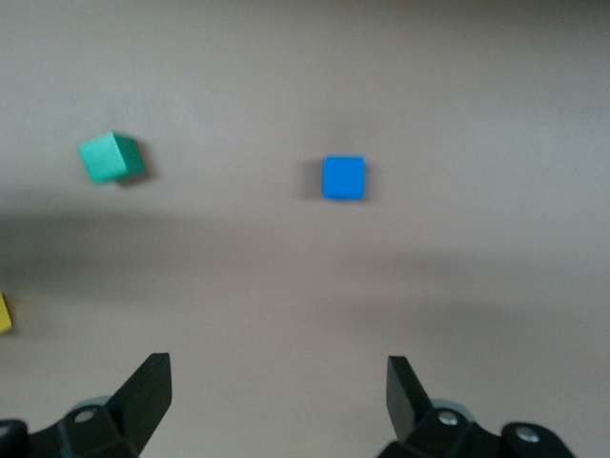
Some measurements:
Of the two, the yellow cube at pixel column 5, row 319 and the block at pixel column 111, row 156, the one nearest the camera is the block.
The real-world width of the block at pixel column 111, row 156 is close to 0.064 metres.
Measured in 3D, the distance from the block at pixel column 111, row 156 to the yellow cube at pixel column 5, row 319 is 0.296 metres.
